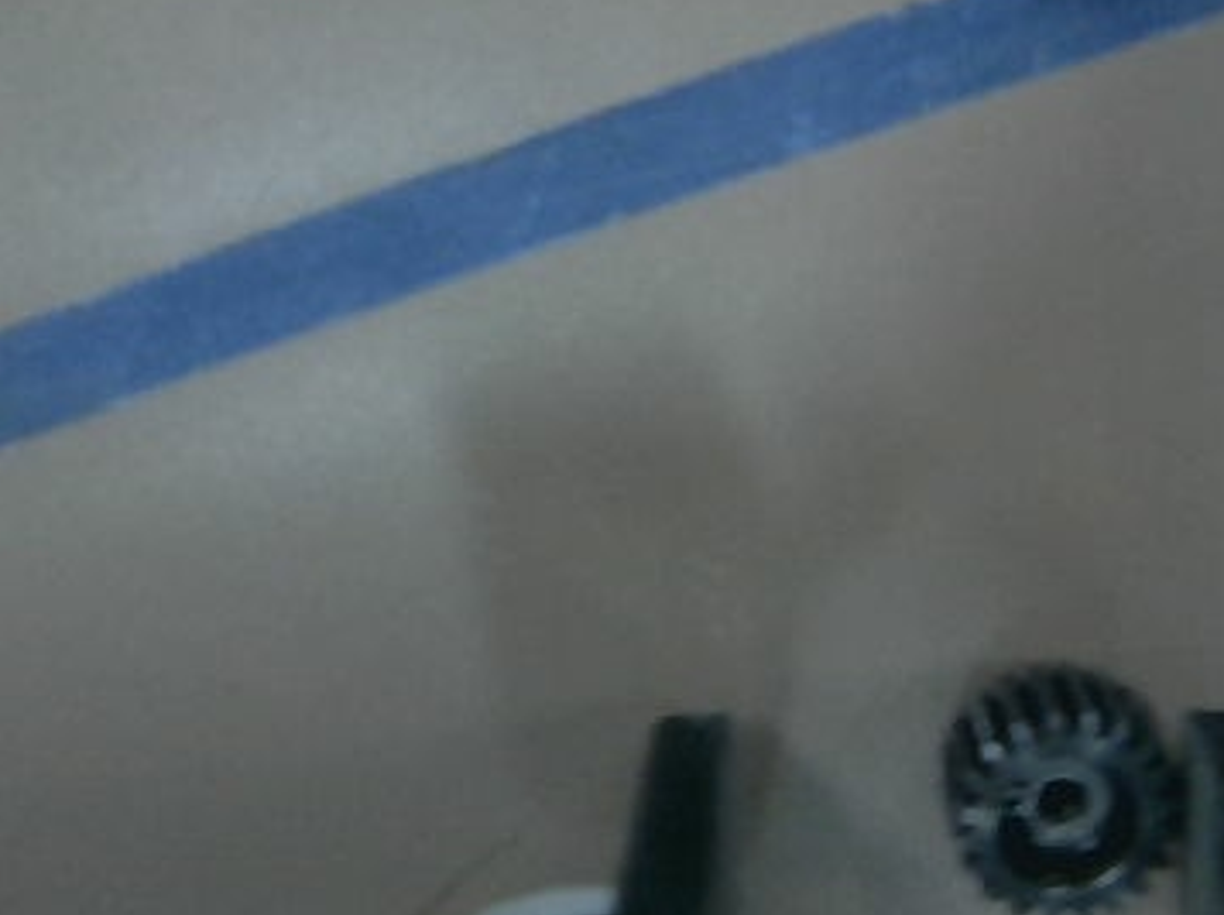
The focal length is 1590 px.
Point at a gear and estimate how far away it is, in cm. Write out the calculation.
Pixel: (1030, 827)
Endpoints: (1002, 677), (1115, 903)
Size in pixels = √((1115 - 1002)² + (903 - 677)²) = 253 px
True size ≈ 2.3 cm
Distance from the camera = focal length × true size / size in pixels = 1590 × 2.3 / 253 = 14.5 cm
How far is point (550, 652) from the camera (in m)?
0.153
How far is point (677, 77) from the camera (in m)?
0.144
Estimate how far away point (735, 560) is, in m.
0.153
